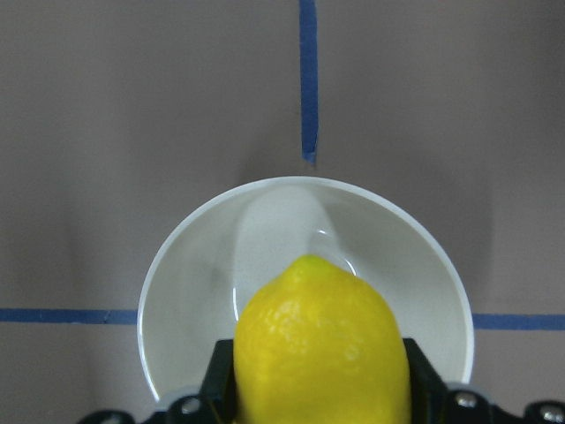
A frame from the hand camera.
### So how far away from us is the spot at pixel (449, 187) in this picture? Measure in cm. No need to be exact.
23 cm

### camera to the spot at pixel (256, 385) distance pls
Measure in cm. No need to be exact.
12 cm

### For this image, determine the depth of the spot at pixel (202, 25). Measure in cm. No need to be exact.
24 cm

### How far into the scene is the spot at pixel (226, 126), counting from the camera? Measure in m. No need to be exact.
0.24 m

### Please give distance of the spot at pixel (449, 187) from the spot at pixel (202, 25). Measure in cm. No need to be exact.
17 cm

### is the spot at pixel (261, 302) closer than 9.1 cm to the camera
No

